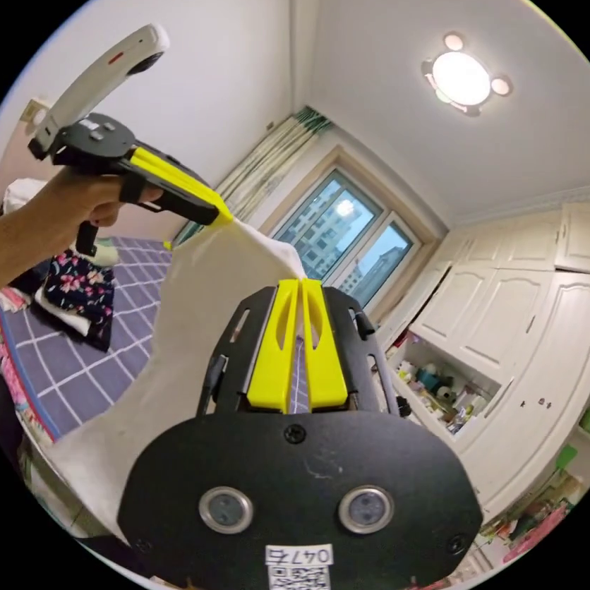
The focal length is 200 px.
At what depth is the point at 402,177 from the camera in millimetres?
2692

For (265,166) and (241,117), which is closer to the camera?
(241,117)

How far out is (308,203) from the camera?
336.6cm

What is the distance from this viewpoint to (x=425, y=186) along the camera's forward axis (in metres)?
2.688

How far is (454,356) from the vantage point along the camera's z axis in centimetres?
155.2

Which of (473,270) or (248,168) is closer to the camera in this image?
(473,270)

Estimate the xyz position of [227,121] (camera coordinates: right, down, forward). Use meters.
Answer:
(-0.916, -2.178, 1.865)

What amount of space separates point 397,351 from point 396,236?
223.0 centimetres

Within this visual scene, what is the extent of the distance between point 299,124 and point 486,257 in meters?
3.606

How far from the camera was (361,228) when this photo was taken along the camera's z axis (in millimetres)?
3437

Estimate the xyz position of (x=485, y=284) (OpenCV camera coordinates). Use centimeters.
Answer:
(221.2, -8.6, 164.3)

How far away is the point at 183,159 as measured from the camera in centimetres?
186.2

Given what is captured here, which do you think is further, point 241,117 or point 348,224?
point 348,224

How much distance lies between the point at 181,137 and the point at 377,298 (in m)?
3.852

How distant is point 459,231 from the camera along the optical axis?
261.3cm

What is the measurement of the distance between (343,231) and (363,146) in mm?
1620

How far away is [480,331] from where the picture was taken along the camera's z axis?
1411 mm

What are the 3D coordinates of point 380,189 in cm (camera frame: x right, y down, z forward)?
(151.8, -190.0, 305.2)

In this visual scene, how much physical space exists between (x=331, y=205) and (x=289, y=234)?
0.966m

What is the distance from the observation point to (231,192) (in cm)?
276.0

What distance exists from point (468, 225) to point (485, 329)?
7.285ft
